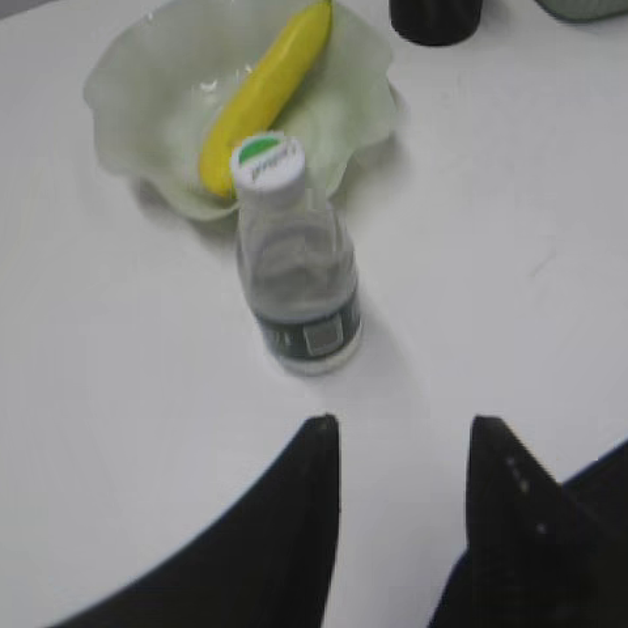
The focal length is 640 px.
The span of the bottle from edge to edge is 54 mm.
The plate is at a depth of 449 mm.
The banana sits 453 mm from the camera.
